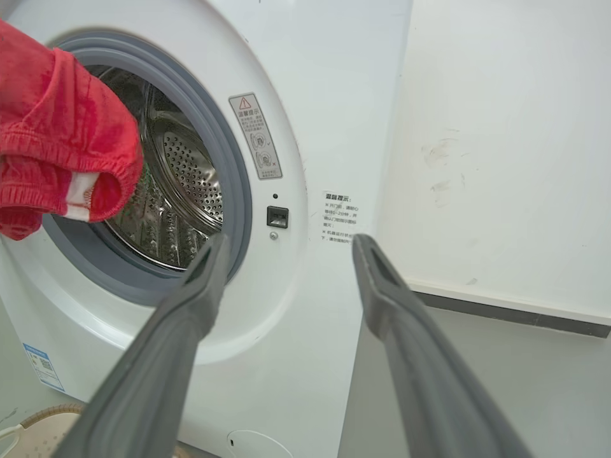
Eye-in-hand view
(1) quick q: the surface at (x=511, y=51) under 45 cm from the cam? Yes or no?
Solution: no
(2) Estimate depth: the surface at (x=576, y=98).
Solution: about 69.7 cm
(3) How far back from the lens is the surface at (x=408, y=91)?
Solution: about 77.8 cm
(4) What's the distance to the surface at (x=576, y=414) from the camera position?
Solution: about 66.9 cm
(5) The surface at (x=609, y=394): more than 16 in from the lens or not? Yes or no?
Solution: yes
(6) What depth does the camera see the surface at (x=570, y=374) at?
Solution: about 76.8 cm
